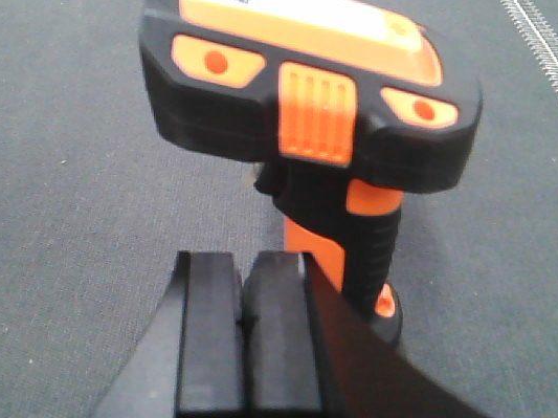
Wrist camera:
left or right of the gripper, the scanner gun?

right

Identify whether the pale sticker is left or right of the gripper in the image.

right

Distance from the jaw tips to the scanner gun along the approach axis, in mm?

35 mm

